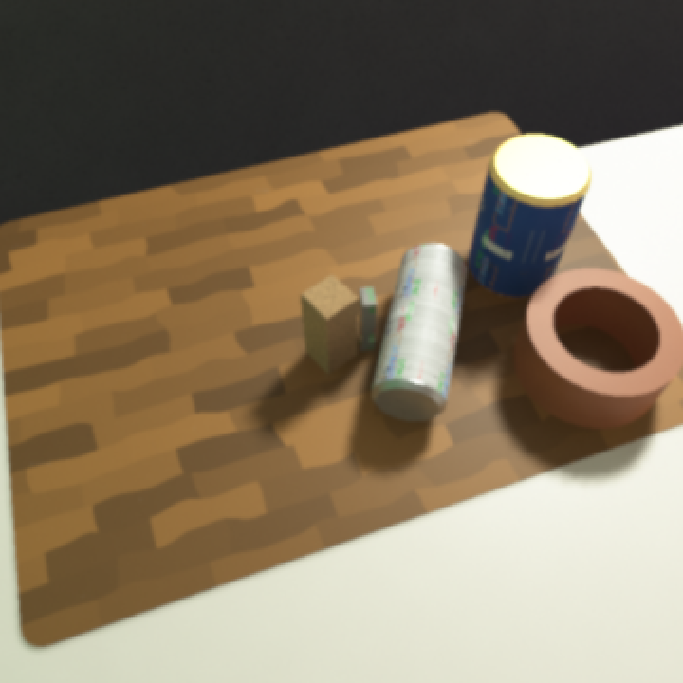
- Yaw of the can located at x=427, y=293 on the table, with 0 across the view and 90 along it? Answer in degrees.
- 78 deg
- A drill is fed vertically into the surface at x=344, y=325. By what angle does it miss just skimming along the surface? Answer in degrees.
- 0 deg
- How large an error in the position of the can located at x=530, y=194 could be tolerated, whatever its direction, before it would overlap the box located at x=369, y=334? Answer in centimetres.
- 10.3 cm
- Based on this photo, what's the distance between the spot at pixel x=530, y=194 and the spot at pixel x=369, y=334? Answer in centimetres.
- 15.3 cm
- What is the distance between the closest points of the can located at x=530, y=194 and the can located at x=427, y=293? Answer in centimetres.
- 1.7 cm
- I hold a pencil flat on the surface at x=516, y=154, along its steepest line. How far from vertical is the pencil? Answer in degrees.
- 90 deg
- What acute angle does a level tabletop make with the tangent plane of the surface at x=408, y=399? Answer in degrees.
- 89 deg
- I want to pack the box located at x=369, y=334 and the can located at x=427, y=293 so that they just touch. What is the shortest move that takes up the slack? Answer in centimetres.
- 0.7 cm
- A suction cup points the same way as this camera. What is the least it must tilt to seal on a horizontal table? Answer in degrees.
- 35 deg
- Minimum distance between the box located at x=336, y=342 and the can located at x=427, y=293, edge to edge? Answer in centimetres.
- 1.9 cm
